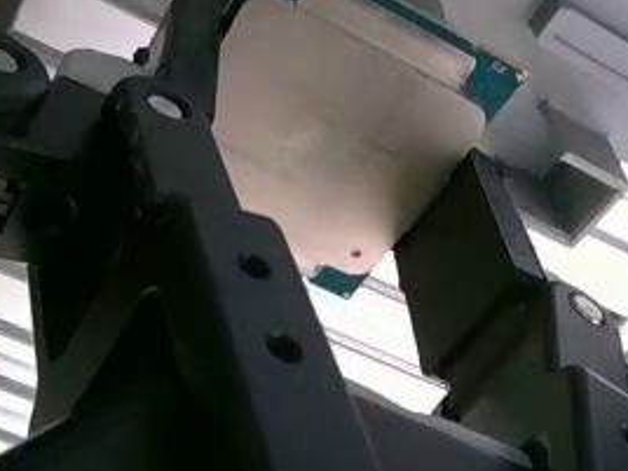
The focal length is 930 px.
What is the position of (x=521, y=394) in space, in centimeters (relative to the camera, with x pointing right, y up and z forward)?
(2.4, -1.8, 11.1)

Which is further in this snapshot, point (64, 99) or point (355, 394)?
point (64, 99)

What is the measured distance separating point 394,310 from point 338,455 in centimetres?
40.7

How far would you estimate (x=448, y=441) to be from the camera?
0.091 m

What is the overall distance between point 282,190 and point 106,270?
55mm

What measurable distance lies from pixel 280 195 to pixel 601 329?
0.178 feet

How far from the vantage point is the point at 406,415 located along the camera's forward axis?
9.1cm

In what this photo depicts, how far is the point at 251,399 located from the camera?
0.071 metres

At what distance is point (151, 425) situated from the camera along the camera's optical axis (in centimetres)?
7.5

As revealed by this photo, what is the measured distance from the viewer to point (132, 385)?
3.14 inches

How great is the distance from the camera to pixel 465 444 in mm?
92

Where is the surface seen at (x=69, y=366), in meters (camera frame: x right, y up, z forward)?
(-0.026, -0.014, 0.098)

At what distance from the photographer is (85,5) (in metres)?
0.376

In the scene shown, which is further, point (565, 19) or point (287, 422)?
point (565, 19)

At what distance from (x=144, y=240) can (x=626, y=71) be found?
32.7 centimetres

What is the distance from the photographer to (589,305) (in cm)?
12.3

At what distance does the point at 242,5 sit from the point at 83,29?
27.2cm

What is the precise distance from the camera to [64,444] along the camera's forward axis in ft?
0.231

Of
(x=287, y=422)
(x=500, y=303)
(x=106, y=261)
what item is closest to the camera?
(x=287, y=422)

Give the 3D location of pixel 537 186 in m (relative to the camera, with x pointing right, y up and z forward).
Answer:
(0.098, 0.022, 0.414)

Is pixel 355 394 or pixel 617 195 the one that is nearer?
pixel 355 394

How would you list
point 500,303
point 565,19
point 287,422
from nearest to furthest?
point 287,422
point 500,303
point 565,19

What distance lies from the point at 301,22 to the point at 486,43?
26.4cm
